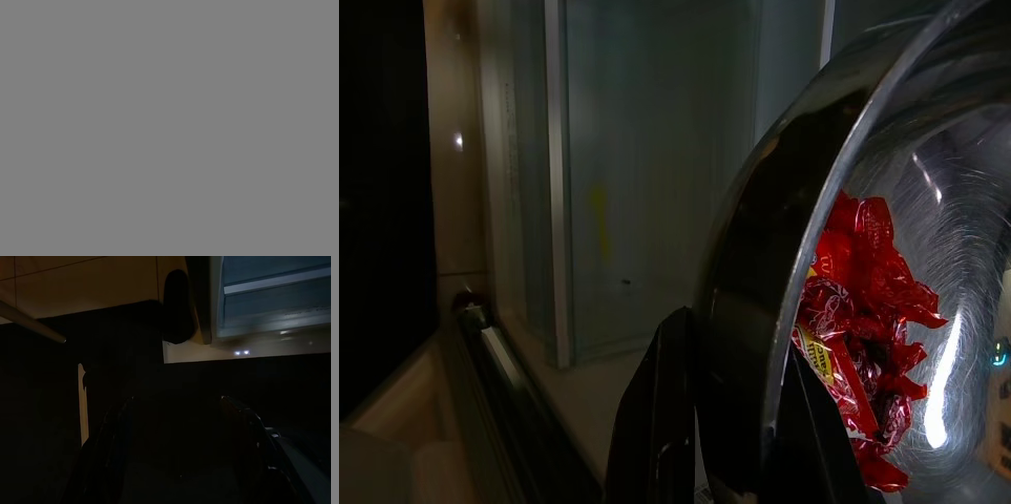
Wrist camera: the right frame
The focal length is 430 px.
Is the camera closer to the sweets located at 859,303 than to pixel 952,409? (yes/no) -> yes
Depth estimate for pixel 550,459, please. Report lengths in metres. -> 0.297 m
what depth is pixel 951,297 at
Report lengths in metres. -> 0.164 m
Say the depth of pixel 531,487. Report lengths in metres. -> 0.272 m
